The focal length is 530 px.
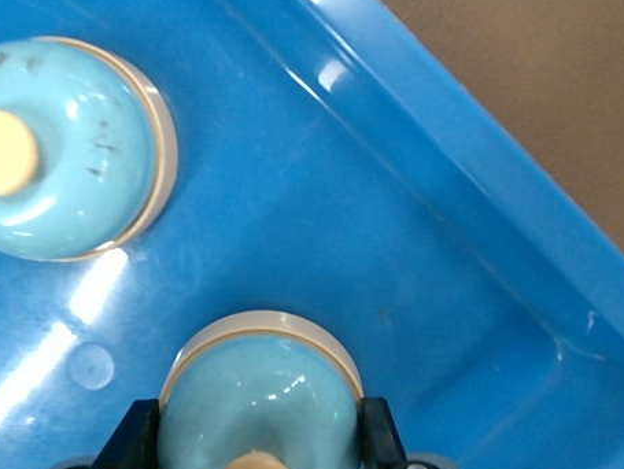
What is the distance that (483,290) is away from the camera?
0.166 metres

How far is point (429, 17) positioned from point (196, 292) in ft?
0.362

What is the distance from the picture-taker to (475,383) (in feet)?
0.563

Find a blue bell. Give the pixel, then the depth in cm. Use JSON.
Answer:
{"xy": [258, 443], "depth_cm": 13.0}

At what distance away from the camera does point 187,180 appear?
16.2cm

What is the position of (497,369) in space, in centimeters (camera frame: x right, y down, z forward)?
(5.8, 4.3, 17.0)

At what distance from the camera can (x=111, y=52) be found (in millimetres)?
154

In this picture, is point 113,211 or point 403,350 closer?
point 113,211

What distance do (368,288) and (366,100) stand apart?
0.193ft

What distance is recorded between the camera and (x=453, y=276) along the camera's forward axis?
0.544 ft

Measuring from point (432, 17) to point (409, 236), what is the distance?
6.6 centimetres

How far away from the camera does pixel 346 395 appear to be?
0.143 metres

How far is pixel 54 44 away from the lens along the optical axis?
0.131 m

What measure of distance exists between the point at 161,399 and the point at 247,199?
6.4 cm

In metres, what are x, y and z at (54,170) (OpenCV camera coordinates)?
(-0.062, -0.015, 0.124)

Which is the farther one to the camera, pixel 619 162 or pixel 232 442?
pixel 619 162

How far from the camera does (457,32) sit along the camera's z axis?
0.521ft
